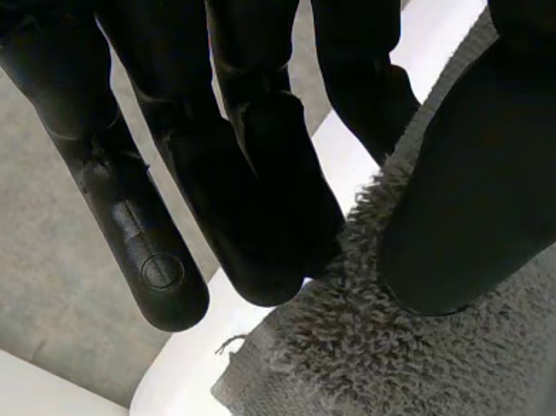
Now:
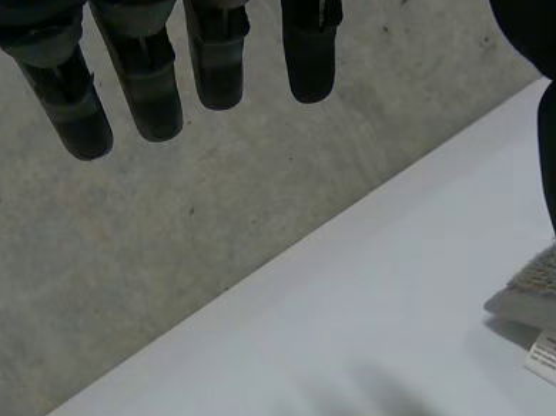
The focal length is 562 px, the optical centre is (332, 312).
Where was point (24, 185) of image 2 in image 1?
[68, 182]
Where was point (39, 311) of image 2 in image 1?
[118, 279]
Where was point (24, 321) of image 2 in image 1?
[110, 291]
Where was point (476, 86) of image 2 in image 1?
out of view
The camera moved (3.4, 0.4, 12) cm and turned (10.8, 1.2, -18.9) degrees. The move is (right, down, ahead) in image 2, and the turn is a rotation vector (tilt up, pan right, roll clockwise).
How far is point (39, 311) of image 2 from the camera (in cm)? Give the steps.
In image 1: (118, 279)
Lens distortion: small
Corrected for the turn = (118, 279) rotated by (-10.8, -1.2, 18.9) degrees = (111, 314)
Disparity in x = 111 - 39 = 72 px
Pixels from centre = 111 - 332 = -221 px
Depth = (focal length * move right - pixels from centre * move ahead) / disparity = (562 * 3.4 - (-221) * 12) / 72 = (1910.8 - (-2652)) / 72 = 4562.8 / 72 = 63.4 cm
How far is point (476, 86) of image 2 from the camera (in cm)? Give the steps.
In image 1: out of view, so can't triangulate
Depth ≈ 70.4 cm
